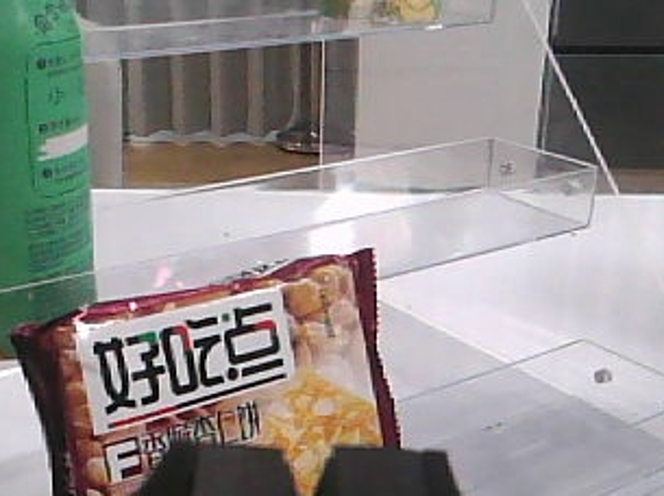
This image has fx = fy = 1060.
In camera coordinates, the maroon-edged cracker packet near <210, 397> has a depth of 37 centimeters.
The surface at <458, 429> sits 54 centimeters from the camera.
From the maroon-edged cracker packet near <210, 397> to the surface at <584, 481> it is 21 centimeters.
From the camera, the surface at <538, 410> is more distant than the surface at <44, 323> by 21 centimeters.
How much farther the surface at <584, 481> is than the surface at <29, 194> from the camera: 14 centimeters.
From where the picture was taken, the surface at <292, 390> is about 39 centimeters away.
